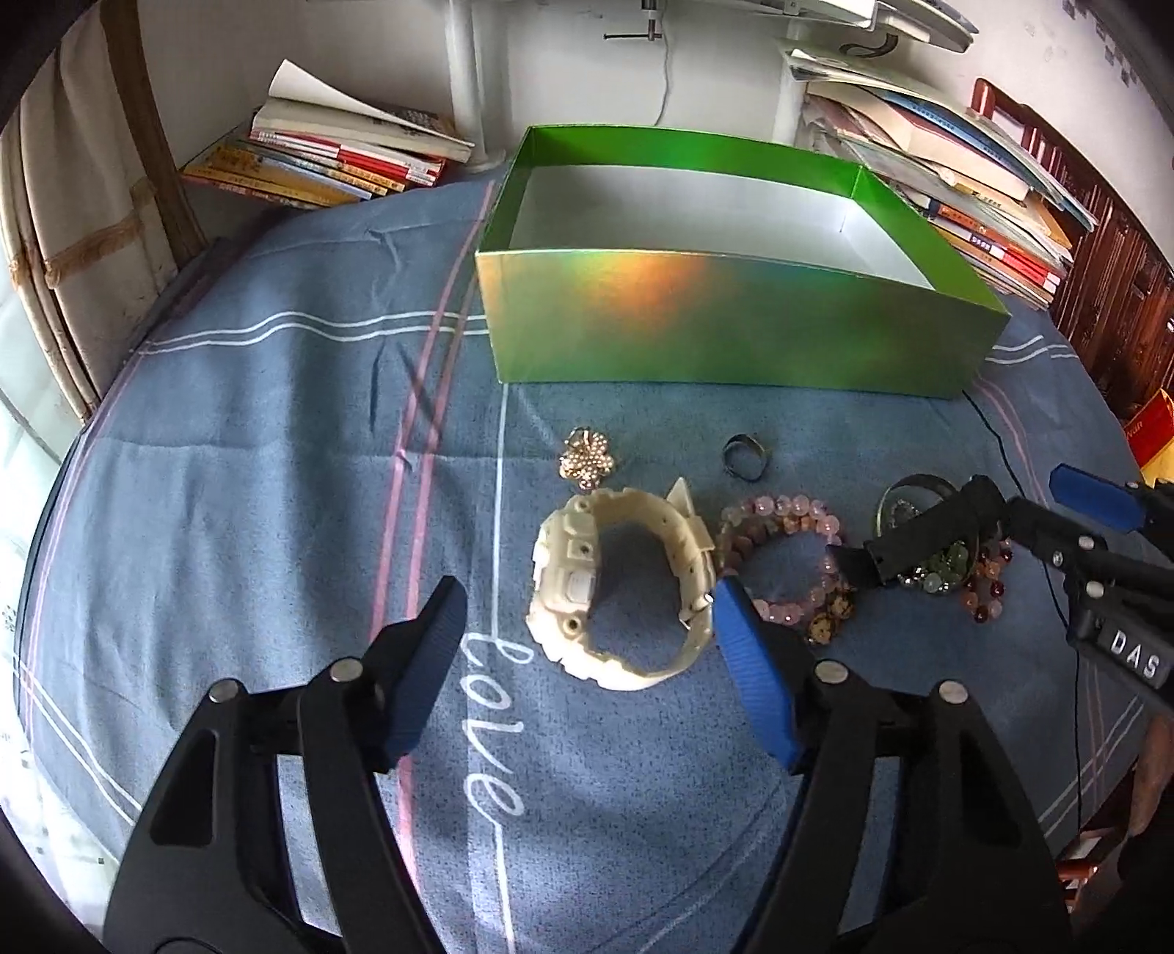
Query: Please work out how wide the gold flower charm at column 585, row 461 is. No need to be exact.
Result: 0.02 metres
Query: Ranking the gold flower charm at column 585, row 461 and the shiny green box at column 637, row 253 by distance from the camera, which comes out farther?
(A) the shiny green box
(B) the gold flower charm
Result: B
